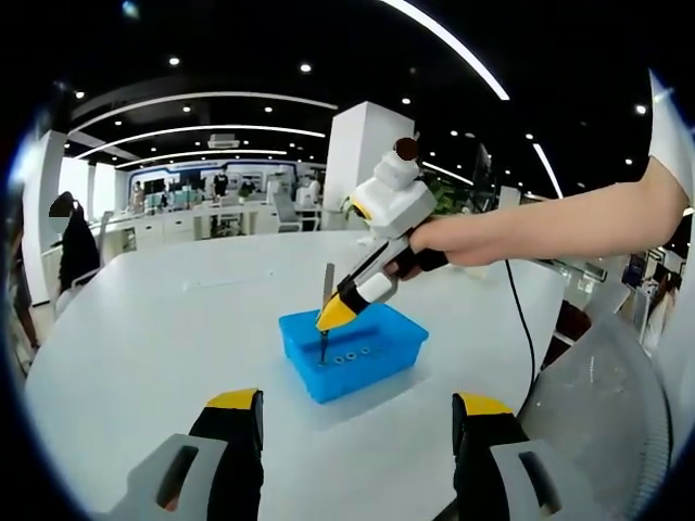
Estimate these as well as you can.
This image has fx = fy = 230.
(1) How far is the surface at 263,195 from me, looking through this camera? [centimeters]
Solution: 433.9 cm
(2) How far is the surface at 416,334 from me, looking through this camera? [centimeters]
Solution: 30.8 cm
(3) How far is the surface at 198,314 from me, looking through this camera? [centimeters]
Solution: 35.0 cm
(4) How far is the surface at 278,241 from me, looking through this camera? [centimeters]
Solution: 92.4 cm
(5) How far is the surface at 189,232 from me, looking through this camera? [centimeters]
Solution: 187.7 cm
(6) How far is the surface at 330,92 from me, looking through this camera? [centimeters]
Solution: 243.6 cm
